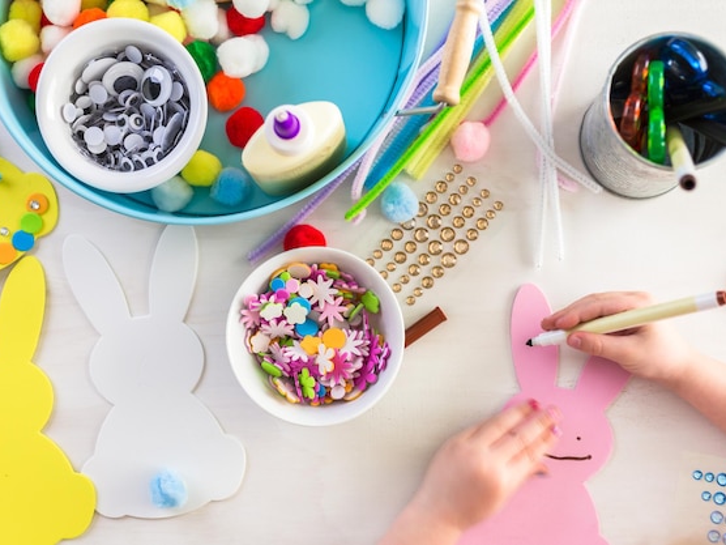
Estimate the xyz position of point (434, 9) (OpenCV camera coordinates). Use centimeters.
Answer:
(6, -22, 57)

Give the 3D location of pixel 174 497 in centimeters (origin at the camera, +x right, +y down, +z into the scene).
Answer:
(-15, 18, 54)

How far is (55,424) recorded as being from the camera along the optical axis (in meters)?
0.57

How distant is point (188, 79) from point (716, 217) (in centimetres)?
44

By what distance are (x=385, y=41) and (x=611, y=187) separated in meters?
0.22

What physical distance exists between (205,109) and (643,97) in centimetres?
31

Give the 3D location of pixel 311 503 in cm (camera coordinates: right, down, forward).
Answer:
(-4, 19, 56)

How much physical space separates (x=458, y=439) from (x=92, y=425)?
31cm

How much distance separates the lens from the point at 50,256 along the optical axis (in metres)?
0.57

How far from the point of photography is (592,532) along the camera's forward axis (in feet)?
1.80

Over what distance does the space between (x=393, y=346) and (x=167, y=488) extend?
0.21 meters

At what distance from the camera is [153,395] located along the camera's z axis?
561 millimetres

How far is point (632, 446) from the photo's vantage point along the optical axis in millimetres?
555

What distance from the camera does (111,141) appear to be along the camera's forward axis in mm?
500

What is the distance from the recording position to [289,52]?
22.1 inches

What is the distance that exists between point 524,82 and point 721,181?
0.19 m

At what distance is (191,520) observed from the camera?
22.0 inches

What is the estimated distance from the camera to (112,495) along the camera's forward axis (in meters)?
0.56
